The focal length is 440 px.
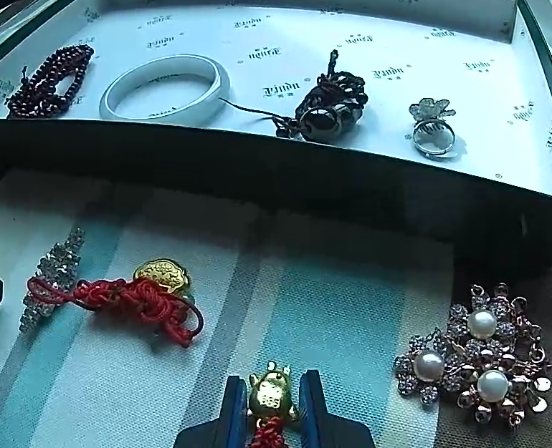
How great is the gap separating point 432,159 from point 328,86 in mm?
60

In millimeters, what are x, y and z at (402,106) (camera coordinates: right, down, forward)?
(62, -59, 206)

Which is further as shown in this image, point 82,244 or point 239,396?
point 82,244

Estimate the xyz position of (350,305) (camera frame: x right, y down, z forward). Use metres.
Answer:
(0.024, 0.026, 0.141)

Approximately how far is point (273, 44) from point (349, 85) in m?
0.073

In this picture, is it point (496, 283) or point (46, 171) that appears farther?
point (46, 171)

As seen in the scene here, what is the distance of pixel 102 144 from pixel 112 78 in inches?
4.08

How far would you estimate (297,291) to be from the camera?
0.480ft

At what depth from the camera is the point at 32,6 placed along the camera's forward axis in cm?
46.3

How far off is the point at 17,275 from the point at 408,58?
23.2cm

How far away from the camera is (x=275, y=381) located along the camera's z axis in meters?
0.122

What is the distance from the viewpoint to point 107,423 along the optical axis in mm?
121

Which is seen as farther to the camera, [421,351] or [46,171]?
[46,171]

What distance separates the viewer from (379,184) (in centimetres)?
14.2

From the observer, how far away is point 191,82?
23.2 centimetres

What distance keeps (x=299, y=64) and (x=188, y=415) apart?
0.626 feet

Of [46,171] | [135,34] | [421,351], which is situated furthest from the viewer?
[135,34]

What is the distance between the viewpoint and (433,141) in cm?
18.6

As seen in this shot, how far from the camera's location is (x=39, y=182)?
19.5 cm

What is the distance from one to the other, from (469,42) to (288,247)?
0.661ft

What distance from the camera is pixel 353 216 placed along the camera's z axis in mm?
160

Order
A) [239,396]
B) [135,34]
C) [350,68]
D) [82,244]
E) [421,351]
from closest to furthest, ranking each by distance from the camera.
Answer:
[239,396] < [421,351] < [82,244] < [350,68] < [135,34]

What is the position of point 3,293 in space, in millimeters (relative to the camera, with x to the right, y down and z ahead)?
(-113, 25, 155)
